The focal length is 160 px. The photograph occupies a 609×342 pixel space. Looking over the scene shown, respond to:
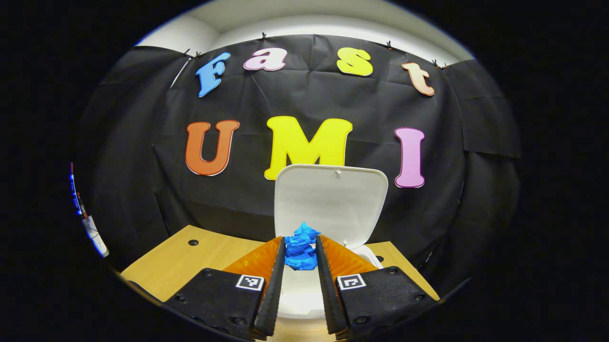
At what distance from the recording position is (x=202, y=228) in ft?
2.013

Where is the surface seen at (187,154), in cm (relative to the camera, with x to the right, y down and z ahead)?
(-54.0, -10.9, 56.5)

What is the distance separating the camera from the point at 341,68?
0.510m

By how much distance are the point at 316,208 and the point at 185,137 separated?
0.721m

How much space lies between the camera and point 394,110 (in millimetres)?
516

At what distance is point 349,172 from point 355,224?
0.109 meters

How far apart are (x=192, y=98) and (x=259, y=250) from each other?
33.89 inches

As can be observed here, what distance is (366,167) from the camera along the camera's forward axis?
55.6cm

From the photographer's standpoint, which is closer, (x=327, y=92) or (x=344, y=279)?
(x=344, y=279)

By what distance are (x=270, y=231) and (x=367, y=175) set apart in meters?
0.534

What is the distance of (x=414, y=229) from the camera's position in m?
0.536

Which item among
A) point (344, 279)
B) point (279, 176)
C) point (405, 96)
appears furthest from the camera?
point (405, 96)

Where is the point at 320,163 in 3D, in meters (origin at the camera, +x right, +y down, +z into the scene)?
(0.071, -0.047, 0.570)

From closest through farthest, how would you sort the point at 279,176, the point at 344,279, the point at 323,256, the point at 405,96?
the point at 344,279, the point at 323,256, the point at 279,176, the point at 405,96

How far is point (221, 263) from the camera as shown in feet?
1.352

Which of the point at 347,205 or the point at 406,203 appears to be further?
the point at 406,203

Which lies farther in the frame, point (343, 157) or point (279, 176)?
point (343, 157)

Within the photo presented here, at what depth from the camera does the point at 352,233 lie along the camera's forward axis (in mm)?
245

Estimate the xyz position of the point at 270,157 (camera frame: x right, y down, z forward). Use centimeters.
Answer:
(-12.2, -7.5, 57.6)

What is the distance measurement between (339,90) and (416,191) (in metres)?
0.598

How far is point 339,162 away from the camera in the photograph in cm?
56.7

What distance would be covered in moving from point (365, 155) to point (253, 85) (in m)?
0.585

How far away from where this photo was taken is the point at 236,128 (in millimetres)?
563
